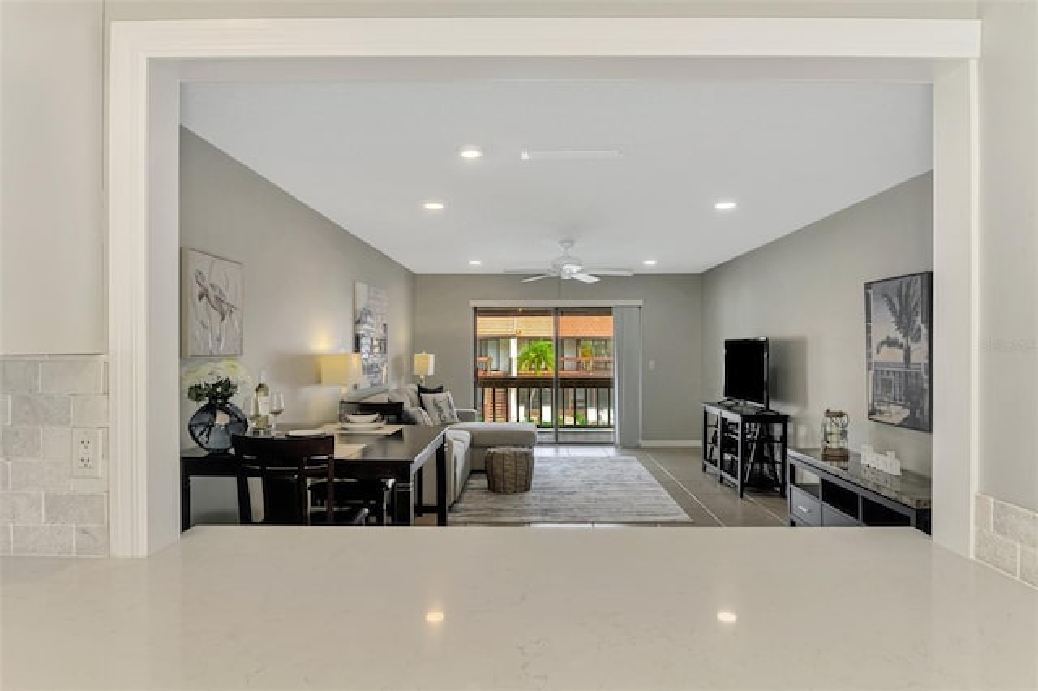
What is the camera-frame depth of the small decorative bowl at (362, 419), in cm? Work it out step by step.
Edges: (344, 419), (380, 419)
Real size across the view ~ 24.6 cm
Apparent size = 380 - 344 = 36 px
Focal length ~ 600 px
Depth = focal length * real size / apparent size = 600 * 24.6 / 36 = 410.0 cm
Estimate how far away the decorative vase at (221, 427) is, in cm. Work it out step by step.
Edges: (187, 427), (248, 427)
Real size across the view ~ 28.7 cm
Apparent size = 248 - 187 = 61 px
Depth = focal length * real size / apparent size = 600 * 28.7 / 61 = 282.3 cm
